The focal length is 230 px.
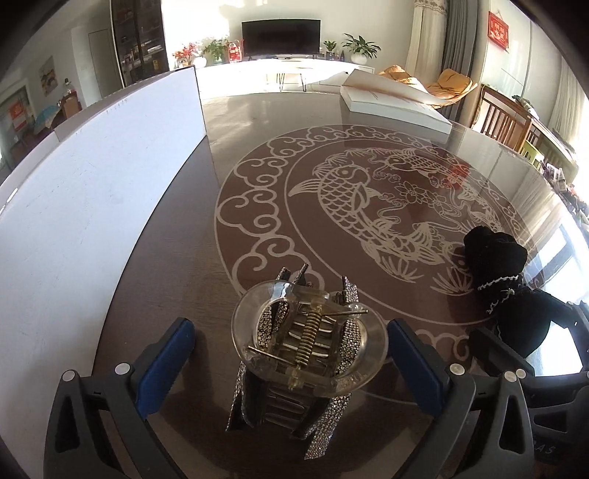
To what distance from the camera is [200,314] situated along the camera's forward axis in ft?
0.392

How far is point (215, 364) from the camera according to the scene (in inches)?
4.07

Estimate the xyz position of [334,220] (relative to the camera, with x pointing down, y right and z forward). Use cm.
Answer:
(-2.5, 3.3, 16.1)

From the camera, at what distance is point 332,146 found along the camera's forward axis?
22.9cm

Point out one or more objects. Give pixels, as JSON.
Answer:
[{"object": "white board", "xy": [92, 206]}, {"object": "round glass table", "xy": [258, 122]}, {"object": "bow", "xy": [497, 276]}]

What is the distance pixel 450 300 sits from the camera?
12.1 centimetres

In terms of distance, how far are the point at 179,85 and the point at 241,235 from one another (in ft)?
0.587

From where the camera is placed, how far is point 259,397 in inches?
2.94

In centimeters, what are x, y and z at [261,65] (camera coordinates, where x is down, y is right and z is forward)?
(-207.9, -29.4, 181.6)

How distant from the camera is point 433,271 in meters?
0.134

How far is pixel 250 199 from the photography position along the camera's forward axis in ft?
0.573

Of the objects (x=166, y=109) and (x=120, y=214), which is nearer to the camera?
(x=120, y=214)

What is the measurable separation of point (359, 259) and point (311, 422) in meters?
0.100

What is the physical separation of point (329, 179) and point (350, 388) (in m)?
0.167

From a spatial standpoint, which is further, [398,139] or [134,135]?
[398,139]

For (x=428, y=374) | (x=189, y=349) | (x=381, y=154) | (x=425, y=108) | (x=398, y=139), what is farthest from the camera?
(x=425, y=108)

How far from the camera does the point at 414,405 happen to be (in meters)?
0.086

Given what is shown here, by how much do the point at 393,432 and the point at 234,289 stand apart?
12.0cm
